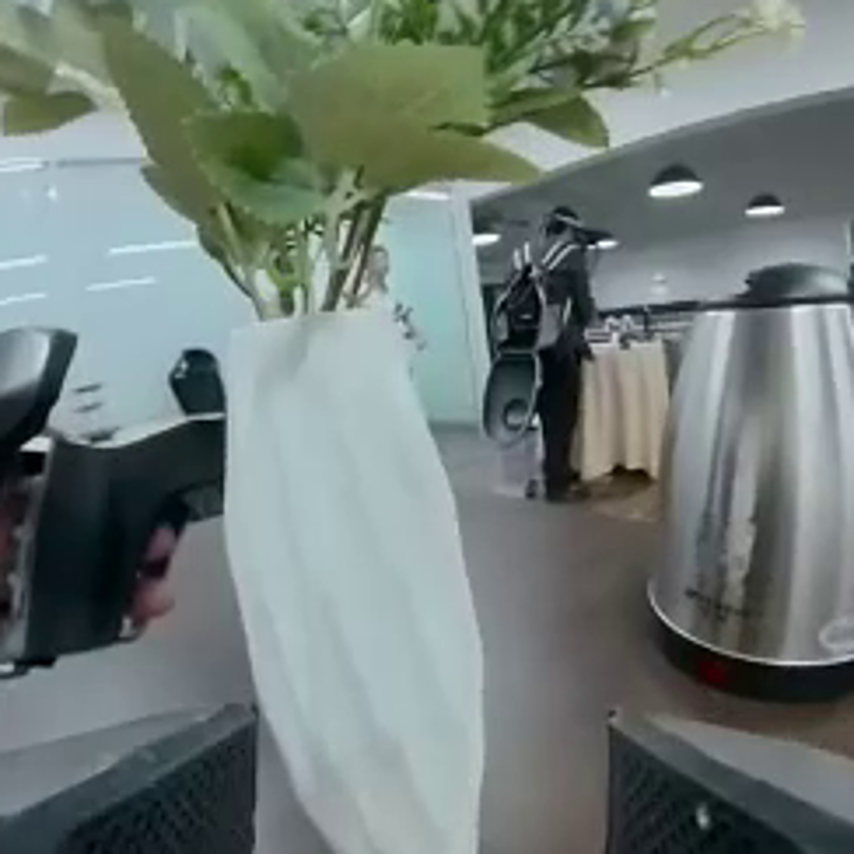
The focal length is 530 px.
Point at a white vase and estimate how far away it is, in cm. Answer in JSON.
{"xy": [348, 568], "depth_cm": 12.7}
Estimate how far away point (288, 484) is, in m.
0.124
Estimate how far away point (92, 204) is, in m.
2.517
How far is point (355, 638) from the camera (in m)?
0.130
